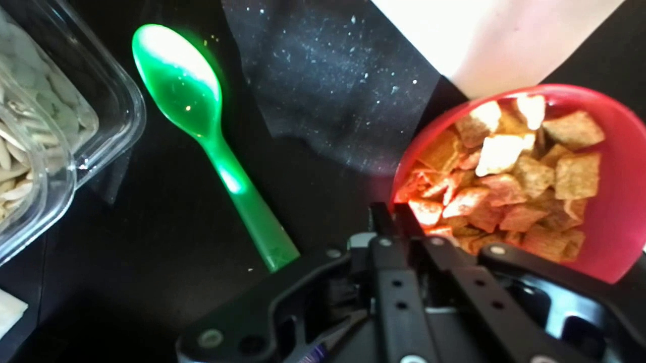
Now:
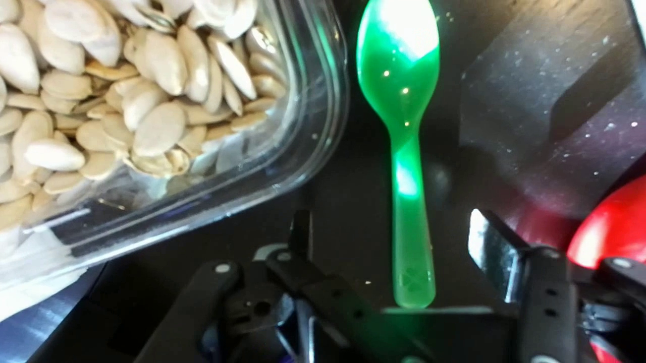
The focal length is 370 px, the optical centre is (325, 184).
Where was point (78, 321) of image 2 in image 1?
[30, 349]
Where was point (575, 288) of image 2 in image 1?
on the gripper
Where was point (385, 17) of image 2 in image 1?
[152, 55]
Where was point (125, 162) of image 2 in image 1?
out of view
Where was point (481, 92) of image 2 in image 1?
[270, 90]
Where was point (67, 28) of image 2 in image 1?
out of view
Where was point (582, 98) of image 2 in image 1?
[358, 72]
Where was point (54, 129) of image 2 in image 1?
out of view
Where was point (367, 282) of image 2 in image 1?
[250, 269]
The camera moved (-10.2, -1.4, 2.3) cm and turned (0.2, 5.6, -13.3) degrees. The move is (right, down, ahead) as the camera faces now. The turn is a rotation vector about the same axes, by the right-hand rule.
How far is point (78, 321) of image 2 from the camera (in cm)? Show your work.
In image 1: (30, 349)
Lens distortion: small
Without the rotation = (30, 349) rotated by (-0.2, -5.6, 13.3) degrees = (-69, 283)
Disparity in x = -69 - 78 = -147 px
Pixels from centre = -69 - 325 = -394 px
Depth = (focal length · move right - pixels from centre · move ahead) / disparity = (370 · (-10.2) - (-394) · 2.3) / (-147) = (-3774 - (-906.2)) / (-147) = -2867.8 / (-147) = 19.5 cm
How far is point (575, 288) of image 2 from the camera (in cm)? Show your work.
In image 1: it moves with the camera, so can't triangulate
Estimated depth ≈ 9.7 cm
